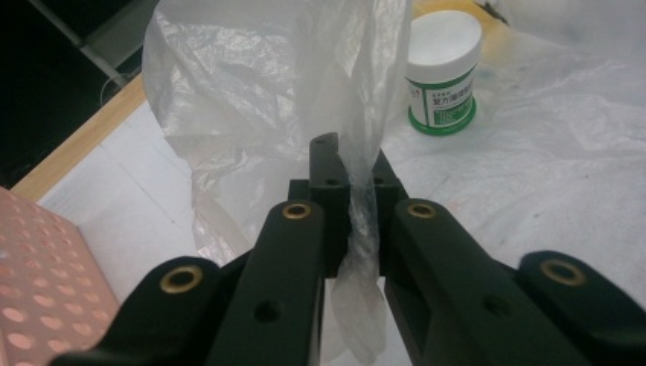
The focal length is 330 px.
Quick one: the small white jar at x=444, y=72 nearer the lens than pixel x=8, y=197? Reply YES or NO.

YES

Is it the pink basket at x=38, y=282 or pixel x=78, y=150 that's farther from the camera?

Pixel x=78, y=150

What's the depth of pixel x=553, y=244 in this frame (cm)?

Approx. 15 centimeters

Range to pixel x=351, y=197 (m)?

Approx. 0.09 meters

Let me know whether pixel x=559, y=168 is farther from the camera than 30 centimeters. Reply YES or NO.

NO

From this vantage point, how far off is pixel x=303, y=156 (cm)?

Approx. 16 centimeters

